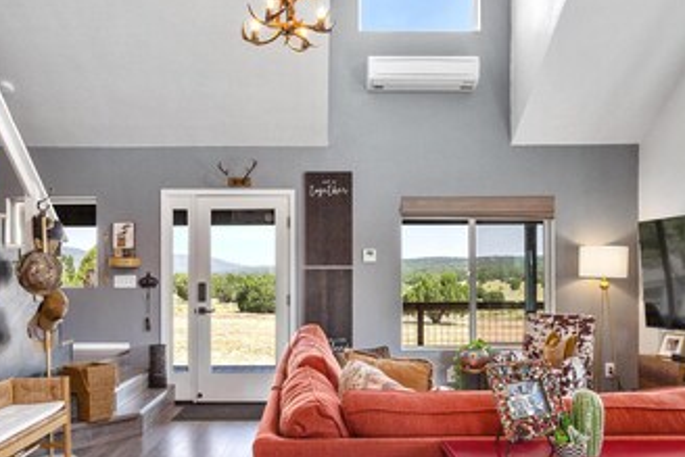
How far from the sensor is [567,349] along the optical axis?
5986mm

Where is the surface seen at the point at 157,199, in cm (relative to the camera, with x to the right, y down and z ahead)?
(-187, -28, 681)

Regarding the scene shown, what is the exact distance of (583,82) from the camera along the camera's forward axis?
6155mm

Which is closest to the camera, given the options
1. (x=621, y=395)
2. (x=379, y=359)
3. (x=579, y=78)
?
(x=621, y=395)

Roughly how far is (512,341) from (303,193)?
8.60 ft

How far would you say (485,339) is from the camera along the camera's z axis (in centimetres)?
694

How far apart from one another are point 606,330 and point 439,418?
535 centimetres

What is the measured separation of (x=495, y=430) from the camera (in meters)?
2.09

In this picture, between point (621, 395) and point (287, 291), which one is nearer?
point (621, 395)

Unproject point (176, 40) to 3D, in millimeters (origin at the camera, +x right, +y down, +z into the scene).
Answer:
(-1447, -1610, 5979)

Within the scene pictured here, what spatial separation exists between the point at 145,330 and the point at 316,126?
104 inches

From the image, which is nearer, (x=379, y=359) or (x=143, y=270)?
(x=379, y=359)

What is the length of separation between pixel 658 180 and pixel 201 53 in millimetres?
4360

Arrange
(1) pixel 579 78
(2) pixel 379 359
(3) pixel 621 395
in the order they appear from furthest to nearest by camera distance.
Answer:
(1) pixel 579 78 > (2) pixel 379 359 > (3) pixel 621 395

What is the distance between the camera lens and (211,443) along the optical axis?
5026 millimetres

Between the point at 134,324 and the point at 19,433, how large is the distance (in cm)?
323

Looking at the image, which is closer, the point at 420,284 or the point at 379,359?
the point at 379,359

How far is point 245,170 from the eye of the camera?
6.88 meters

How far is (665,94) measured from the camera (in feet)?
21.1

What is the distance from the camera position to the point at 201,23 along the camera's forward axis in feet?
19.2

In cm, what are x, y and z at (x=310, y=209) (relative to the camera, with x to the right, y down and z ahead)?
(-33, -17, 682)

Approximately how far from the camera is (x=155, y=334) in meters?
6.68

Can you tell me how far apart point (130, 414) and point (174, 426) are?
455 millimetres
